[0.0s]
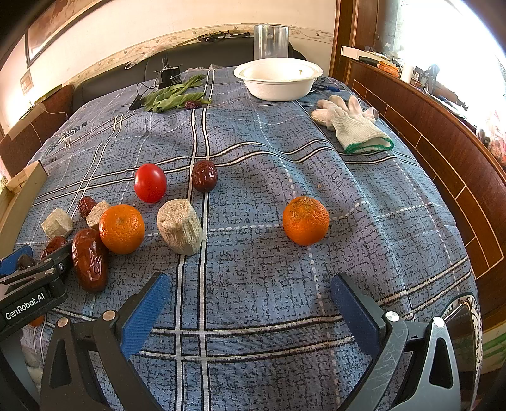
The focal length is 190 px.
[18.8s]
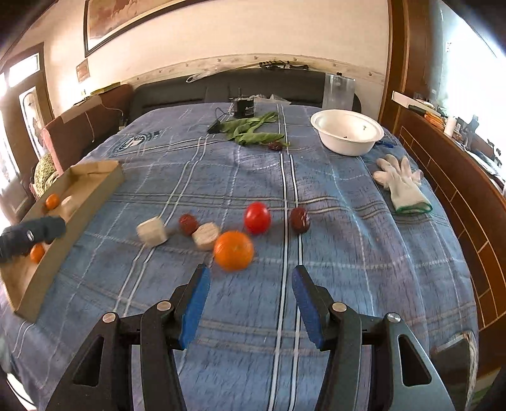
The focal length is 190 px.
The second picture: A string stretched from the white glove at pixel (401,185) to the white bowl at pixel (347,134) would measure 18 cm.
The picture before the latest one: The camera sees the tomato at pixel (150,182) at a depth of 13 cm.
